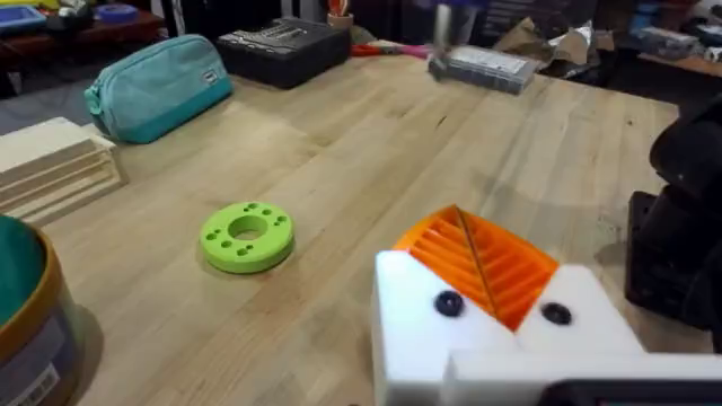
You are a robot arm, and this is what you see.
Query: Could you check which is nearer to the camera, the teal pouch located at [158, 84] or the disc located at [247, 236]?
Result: The disc is closer.
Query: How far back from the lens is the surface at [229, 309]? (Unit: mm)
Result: 346 mm, roughly.
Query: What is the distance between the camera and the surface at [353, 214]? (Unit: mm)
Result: The camera is 458 mm from the surface at [353, 214].
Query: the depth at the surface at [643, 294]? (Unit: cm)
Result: 37.0 cm.
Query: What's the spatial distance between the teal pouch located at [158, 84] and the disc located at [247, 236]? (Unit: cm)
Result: It comes to 29.2 cm.
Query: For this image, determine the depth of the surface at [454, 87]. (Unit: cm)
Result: Maybe 78.2 cm.
